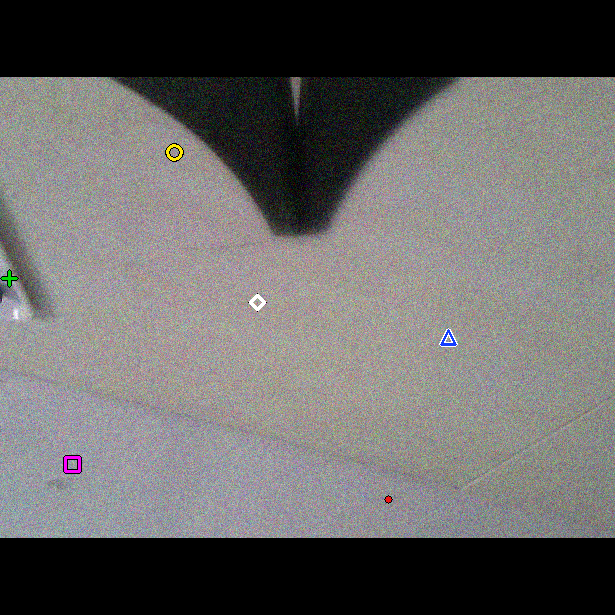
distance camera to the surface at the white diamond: 43 centimetres
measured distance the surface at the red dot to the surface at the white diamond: 37 centimetres
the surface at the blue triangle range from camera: 41 centimetres
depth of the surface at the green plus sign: 45 centimetres
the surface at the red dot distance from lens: 64 centimetres
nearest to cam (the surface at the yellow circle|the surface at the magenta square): the surface at the yellow circle
